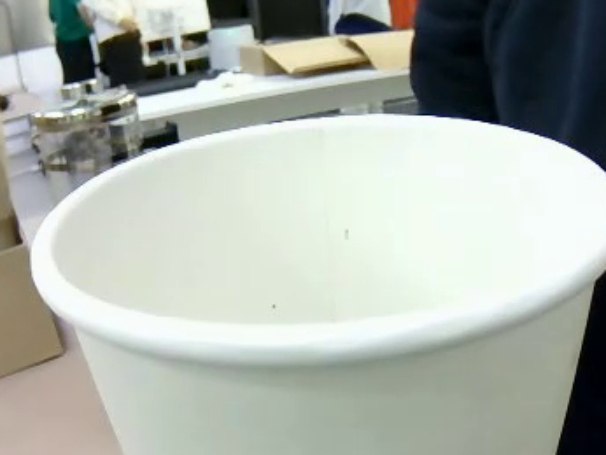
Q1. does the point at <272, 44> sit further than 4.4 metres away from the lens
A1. No.

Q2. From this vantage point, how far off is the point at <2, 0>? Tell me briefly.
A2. About 5.39 metres from the camera.

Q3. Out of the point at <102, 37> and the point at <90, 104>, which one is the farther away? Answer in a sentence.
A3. The point at <102, 37> is deeper.

